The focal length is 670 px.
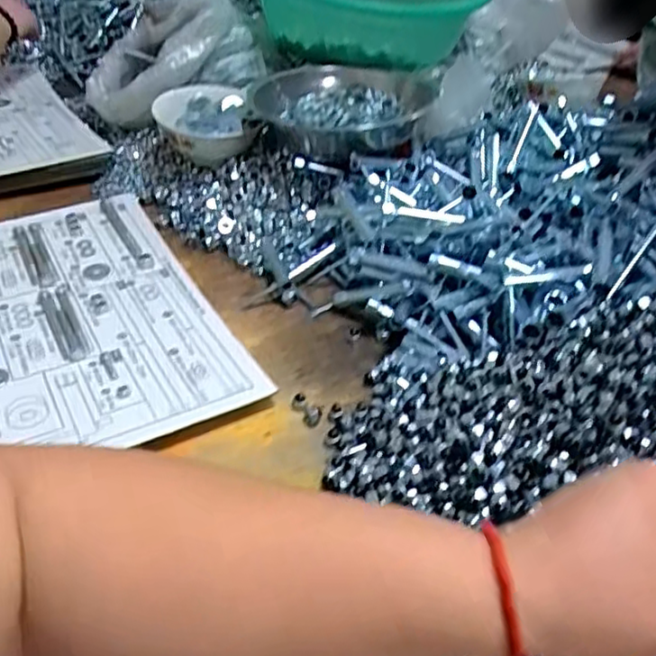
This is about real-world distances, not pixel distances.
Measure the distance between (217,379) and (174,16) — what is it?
64.4 cm

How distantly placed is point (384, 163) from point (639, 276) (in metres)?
0.294

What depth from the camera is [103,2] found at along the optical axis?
115.7cm

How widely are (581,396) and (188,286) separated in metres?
0.407

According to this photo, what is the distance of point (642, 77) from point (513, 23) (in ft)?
1.463

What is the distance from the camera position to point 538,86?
3.279 feet

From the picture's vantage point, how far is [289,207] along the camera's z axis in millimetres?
760

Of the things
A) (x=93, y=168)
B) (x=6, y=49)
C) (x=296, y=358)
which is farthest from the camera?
(x=6, y=49)

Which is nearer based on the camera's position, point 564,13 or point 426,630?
point 426,630

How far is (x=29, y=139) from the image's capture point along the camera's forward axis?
2.962ft

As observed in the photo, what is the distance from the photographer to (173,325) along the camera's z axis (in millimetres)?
632

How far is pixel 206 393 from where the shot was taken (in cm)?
55.6

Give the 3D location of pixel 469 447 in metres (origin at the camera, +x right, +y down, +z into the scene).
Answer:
(0.100, 0.084, 0.469)

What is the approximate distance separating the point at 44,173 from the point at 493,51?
2.258 feet

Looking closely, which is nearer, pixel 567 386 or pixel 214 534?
pixel 214 534

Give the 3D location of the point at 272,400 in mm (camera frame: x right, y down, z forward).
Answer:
(-47, 61, 561)

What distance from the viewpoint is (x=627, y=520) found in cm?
25.9

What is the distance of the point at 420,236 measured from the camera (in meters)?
0.634

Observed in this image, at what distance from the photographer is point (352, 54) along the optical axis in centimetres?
86.9

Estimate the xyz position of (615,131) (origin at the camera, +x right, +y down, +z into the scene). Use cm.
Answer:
(32.8, -22.5, 76.2)

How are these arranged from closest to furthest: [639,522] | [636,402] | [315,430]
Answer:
[639,522]
[636,402]
[315,430]

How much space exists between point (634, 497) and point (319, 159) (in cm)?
58.5
